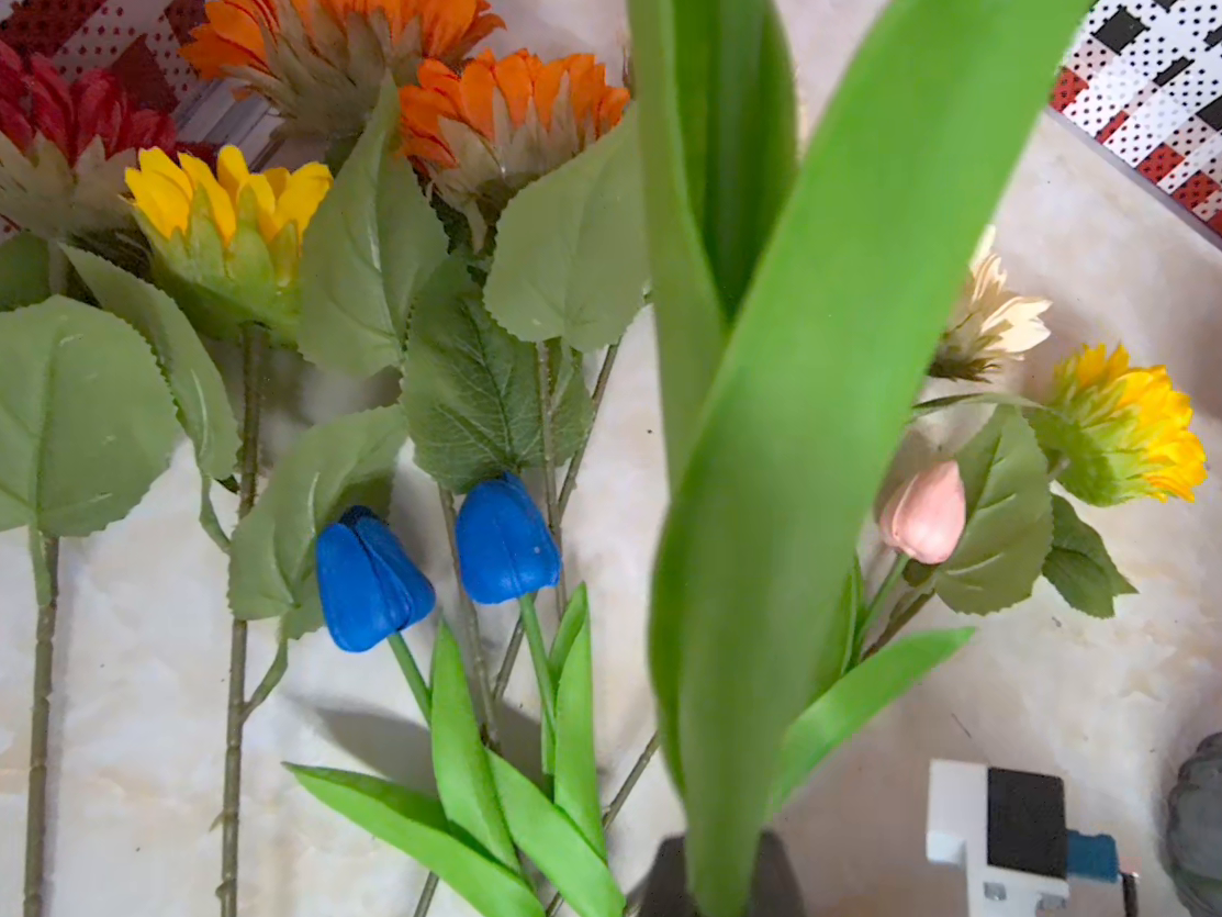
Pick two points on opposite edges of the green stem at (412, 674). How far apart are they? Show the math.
Real size ≈ 2.9 cm
Edges: (393, 634), (431, 713)
Size in the image = √((431 − 393)² + (713 − 634)²) = 88 px
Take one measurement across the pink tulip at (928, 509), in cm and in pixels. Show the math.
Real size ≈ 4.3 cm
Edges: (904, 554), (955, 462)
Size in the image = √((955 − 904)² + (554 − 462)²) = 105 px
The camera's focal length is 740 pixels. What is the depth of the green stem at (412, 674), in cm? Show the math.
Distance = focal length × real size ÷ size in the image = 740 × 2.9 ÷ 88 = 24.4 cm
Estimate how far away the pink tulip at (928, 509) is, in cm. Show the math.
Distance = focal length × real size ÷ size in the image = 740 × 4.3 ÷ 105 = 30.3 cm
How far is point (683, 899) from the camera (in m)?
0.080
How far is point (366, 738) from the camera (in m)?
0.268
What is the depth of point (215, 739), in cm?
25.4
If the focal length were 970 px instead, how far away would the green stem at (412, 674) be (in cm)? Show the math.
Distance = focal length × real size ÷ size in the image = 970 × 2.9 ÷ 88 = 32.0 cm
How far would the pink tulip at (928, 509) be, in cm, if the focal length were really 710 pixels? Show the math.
Distance = focal length × real size ÷ size in the image = 710 × 4.3 ÷ 105 = 29.1 cm
